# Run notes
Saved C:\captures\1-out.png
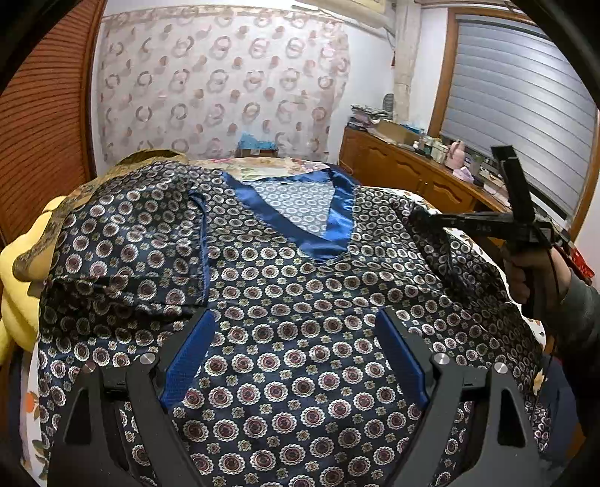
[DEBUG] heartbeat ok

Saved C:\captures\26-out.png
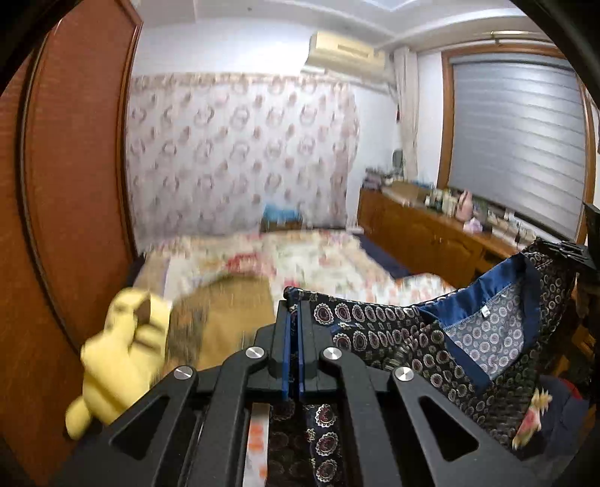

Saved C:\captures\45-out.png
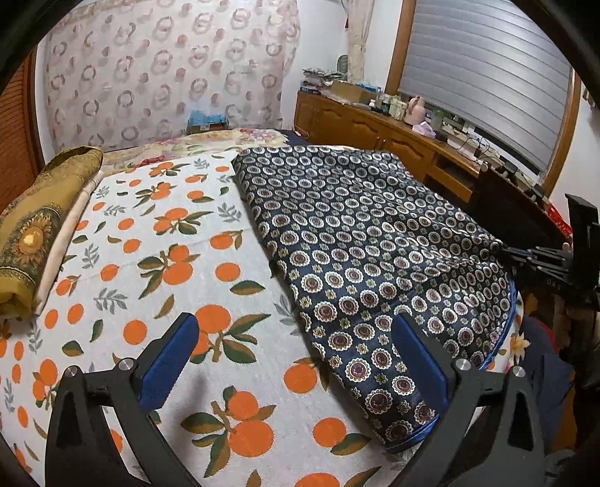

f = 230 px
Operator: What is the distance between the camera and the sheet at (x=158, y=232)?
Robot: 0.209 metres
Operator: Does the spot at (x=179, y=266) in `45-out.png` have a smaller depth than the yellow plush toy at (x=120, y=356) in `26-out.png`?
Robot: yes
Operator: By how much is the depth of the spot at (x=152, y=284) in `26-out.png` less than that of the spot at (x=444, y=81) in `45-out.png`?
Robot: 0.241 metres
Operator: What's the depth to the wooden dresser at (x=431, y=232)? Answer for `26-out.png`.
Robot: 1.559 metres
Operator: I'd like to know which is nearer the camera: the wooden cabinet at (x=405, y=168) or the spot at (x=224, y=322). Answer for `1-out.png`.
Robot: the spot at (x=224, y=322)
